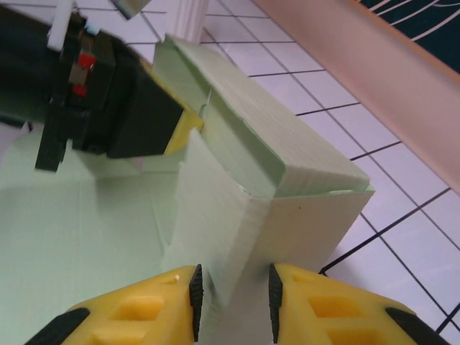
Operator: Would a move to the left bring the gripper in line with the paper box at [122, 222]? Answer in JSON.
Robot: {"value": true}
